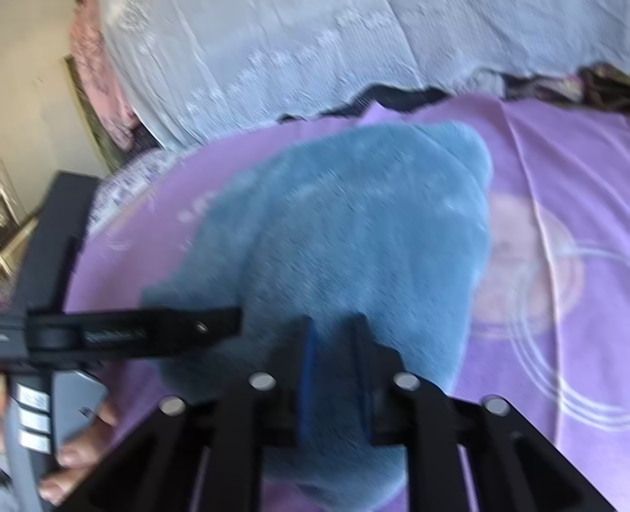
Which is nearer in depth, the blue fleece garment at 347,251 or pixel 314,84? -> The blue fleece garment at 347,251.
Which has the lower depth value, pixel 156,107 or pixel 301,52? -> Pixel 301,52.
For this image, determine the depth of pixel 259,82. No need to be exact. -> 605 millimeters.
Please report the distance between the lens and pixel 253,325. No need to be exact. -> 128 millimeters.
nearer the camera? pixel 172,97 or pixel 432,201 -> Pixel 432,201.
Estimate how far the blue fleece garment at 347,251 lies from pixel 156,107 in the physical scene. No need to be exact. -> 964 millimeters.
